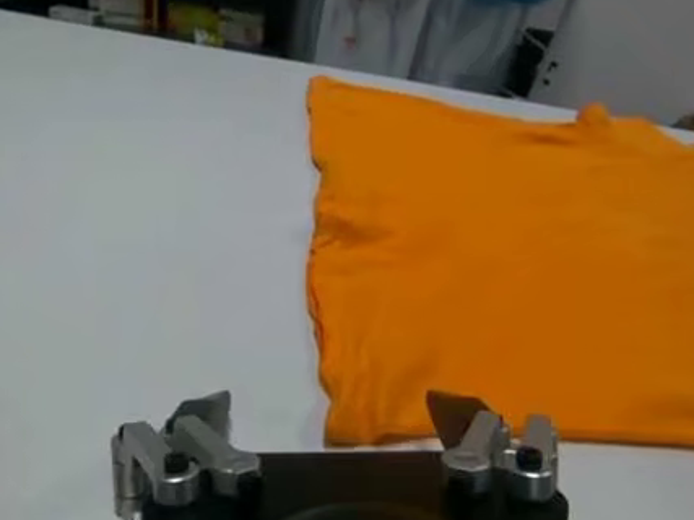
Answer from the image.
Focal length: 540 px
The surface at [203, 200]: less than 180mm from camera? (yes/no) No
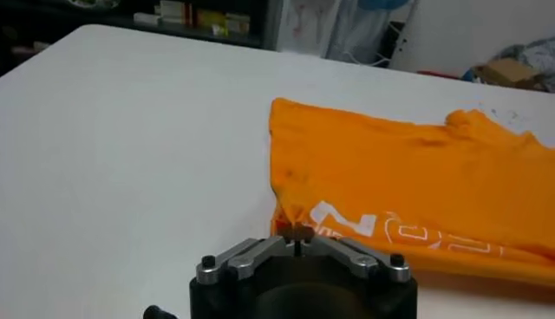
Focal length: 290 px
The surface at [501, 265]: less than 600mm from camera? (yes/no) Yes
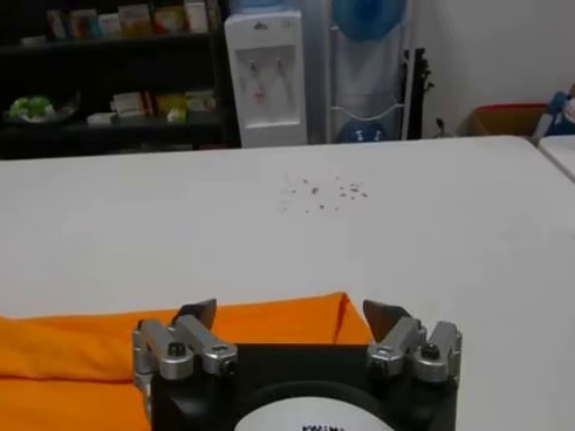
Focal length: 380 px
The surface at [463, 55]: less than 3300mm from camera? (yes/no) Yes
